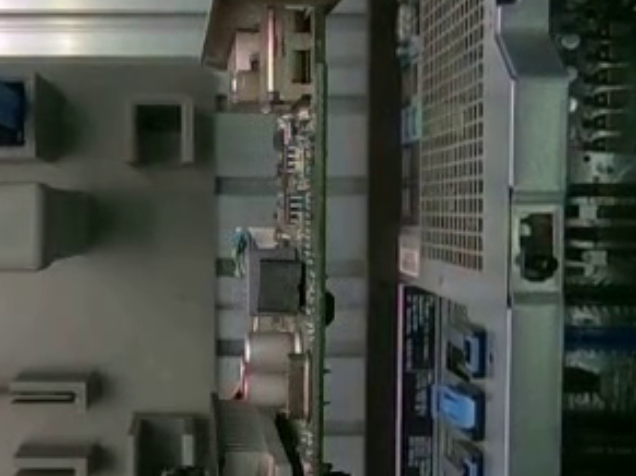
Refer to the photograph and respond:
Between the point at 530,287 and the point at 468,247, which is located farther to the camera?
the point at 468,247

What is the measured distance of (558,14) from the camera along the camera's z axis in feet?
1.36

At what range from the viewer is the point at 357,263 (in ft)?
1.40

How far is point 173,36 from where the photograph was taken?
0.41m

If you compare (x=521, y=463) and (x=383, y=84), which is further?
(x=383, y=84)

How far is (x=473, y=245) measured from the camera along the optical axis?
11.70 inches

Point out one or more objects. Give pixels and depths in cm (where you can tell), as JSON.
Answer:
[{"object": "gpu", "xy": [304, 232]}, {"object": "fixture tray", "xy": [101, 311], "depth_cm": 41.1}, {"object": "open computer case", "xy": [495, 156], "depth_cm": 27.6}]

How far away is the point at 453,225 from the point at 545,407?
0.08m

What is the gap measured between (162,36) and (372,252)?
0.14 metres

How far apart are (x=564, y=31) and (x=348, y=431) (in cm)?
21.5

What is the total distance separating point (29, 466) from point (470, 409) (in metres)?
0.21

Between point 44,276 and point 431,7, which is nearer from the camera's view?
point 431,7

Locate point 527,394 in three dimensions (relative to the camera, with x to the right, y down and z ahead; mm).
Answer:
(62, 47, 264)

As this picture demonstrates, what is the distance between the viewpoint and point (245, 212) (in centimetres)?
42.2

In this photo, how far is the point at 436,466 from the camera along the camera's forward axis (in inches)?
16.43

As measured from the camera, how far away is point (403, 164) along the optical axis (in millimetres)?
407

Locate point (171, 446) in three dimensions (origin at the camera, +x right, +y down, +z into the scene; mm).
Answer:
(-69, 98, 396)

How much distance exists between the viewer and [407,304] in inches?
16.33
